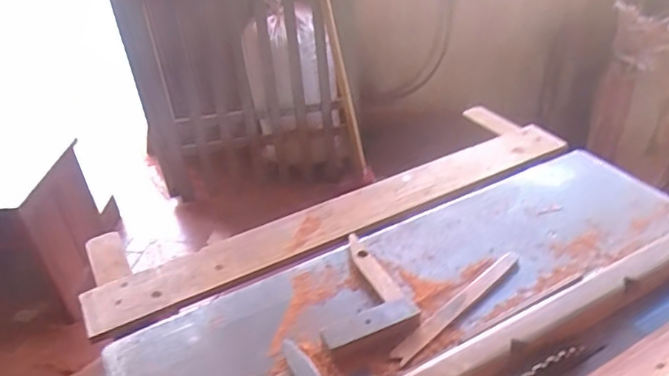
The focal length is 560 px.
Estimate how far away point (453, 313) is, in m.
0.748
